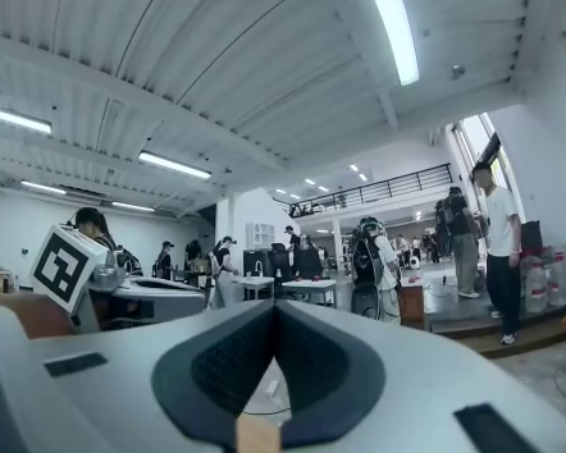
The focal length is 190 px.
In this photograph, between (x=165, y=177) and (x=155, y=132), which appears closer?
(x=155, y=132)

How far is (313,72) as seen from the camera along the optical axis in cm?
158.0

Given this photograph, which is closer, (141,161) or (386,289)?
(386,289)

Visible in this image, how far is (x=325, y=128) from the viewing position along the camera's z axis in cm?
256.0

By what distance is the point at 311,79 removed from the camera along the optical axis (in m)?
1.680

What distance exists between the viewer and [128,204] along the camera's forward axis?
161.83 inches

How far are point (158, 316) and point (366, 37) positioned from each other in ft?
7.030

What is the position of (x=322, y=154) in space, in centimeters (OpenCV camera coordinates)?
(66.6, -119.8, 303.9)

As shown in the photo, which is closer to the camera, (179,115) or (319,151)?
(179,115)

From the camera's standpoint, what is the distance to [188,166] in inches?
106.12

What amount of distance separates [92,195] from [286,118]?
508.4 cm

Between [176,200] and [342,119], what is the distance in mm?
4216

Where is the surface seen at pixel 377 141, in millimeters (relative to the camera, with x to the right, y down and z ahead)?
(1403, -1215, 2508)

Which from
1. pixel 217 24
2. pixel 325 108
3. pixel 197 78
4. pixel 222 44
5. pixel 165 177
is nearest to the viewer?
pixel 217 24

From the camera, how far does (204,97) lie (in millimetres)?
1782

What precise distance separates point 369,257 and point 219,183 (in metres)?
3.547

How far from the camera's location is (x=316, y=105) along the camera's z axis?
81.92 inches

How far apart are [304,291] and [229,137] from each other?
245.6 cm

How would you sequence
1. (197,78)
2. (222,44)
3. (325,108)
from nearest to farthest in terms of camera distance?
1. (222,44)
2. (197,78)
3. (325,108)

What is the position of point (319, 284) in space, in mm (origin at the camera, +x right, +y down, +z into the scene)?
(528, 848, 2760)

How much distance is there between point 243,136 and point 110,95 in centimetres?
180.9

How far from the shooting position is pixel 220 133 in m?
2.317

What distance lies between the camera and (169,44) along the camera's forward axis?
3.438 feet
